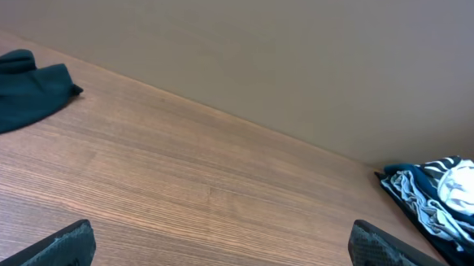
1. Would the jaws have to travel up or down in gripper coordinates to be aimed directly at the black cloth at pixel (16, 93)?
down
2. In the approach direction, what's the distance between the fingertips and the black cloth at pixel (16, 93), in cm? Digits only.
28.5
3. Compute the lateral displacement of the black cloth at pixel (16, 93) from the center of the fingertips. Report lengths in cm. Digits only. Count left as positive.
29.0
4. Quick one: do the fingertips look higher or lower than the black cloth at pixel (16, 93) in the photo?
lower
